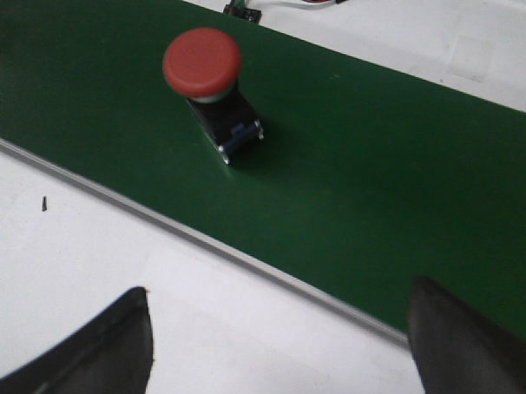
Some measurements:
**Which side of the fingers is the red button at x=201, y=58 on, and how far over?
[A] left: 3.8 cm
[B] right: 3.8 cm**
A

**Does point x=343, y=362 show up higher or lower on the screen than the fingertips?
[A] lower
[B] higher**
A

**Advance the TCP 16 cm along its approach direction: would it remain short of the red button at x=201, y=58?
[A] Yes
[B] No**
B

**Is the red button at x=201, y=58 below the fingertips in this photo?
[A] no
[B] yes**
A

